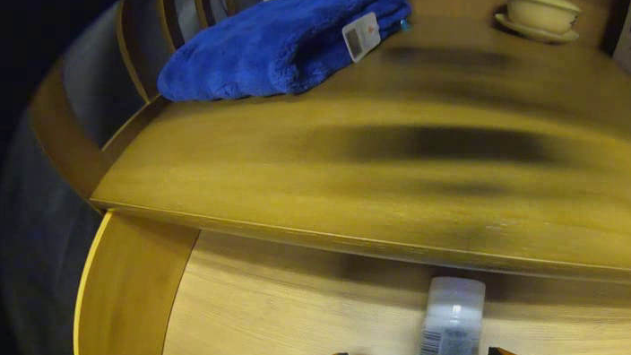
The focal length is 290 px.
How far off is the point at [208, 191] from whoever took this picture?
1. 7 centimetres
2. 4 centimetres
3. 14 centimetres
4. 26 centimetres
3. 14 centimetres
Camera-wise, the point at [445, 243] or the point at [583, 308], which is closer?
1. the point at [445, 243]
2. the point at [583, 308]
1. the point at [445, 243]
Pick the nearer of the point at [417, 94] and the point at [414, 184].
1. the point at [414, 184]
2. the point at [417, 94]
1. the point at [414, 184]
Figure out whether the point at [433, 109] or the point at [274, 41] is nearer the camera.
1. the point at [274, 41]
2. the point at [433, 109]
2. the point at [433, 109]
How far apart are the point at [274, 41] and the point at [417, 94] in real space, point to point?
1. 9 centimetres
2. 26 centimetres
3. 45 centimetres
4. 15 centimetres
1. 9 centimetres
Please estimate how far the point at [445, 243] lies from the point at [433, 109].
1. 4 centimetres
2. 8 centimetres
2. 8 centimetres
